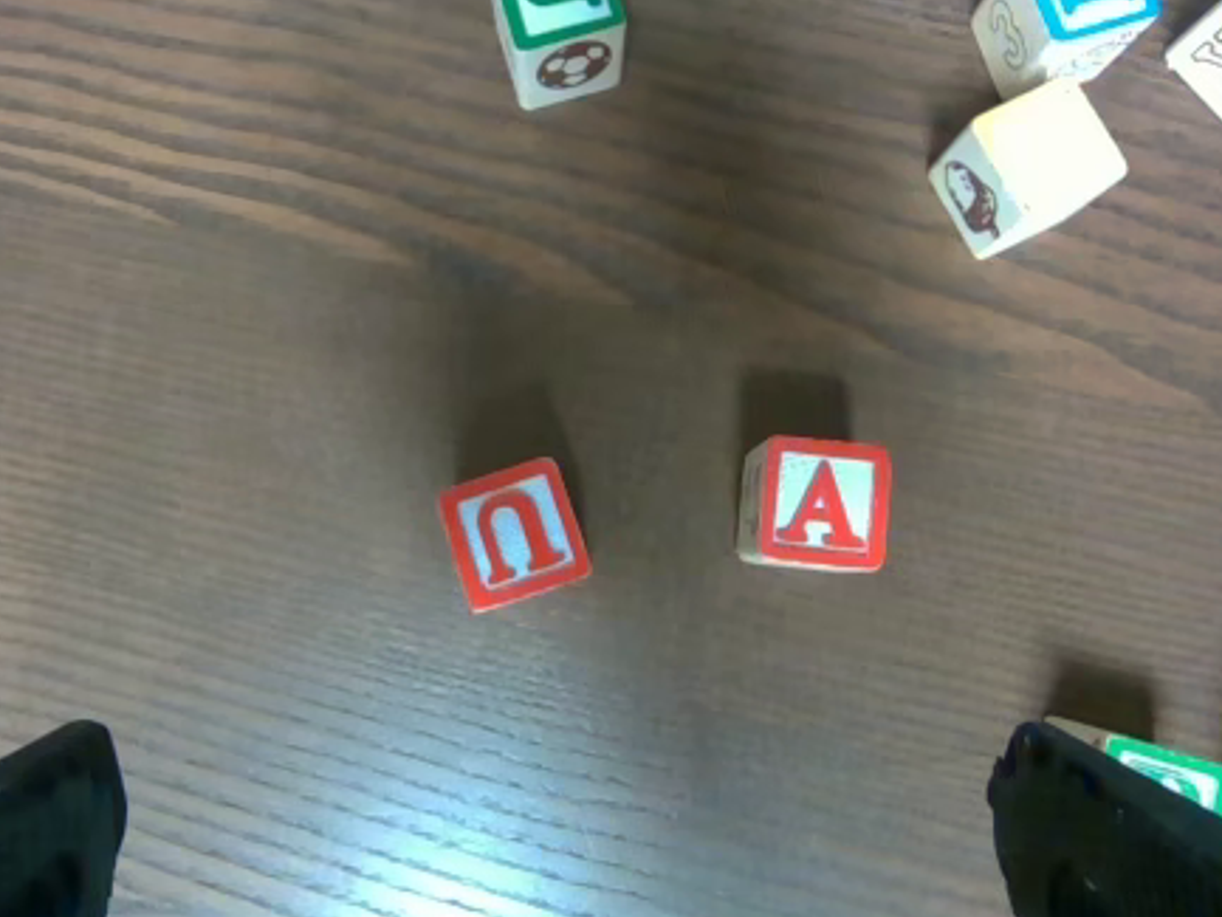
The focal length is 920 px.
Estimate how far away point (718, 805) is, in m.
0.237
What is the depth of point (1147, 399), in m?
0.250
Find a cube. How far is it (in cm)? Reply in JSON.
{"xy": [557, 4], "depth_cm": 23.6}
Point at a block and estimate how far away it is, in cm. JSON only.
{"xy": [506, 512], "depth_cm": 21.7}
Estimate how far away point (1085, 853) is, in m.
0.077
